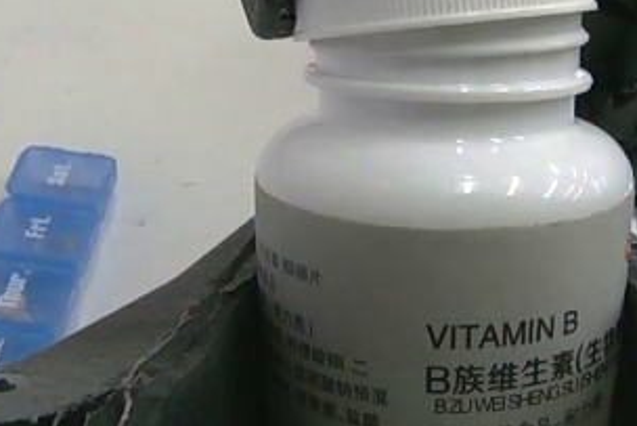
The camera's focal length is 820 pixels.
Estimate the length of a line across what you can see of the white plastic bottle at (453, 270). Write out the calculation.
Physical size: about 4.5 cm
Opposite edges: (260, 270), (625, 270)
Size in pixels = 625 - 260 = 365 px
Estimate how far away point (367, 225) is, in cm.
8.8
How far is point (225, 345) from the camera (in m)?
0.098
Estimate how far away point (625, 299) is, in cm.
10.9
